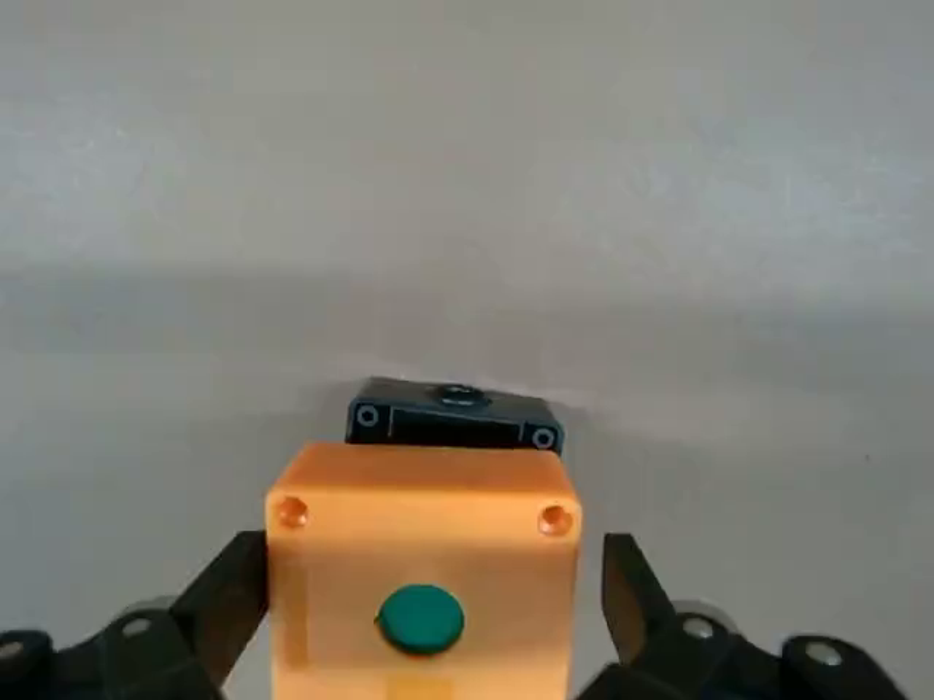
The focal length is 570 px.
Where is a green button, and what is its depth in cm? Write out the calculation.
Position in the image: (422, 620)
Endpoints: (375, 619), (463, 619)
Size in the image = 463 - 375 = 88 px
True size: about 2.1 cm
Distance from the camera = focal length * true size / size in the image = 570 * 2.1 / 88 = 13.6 cm
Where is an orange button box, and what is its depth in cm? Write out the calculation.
Position in the image: (425, 575)
Endpoints: (269, 571), (577, 571)
Size in the image = 577 - 269 = 308 px
True size: about 7.3 cm
Distance from the camera = focal length * true size / size in the image = 570 * 7.3 / 308 = 13.5 cm
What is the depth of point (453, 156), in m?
0.199
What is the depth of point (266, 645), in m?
0.231
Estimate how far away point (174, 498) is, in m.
0.219
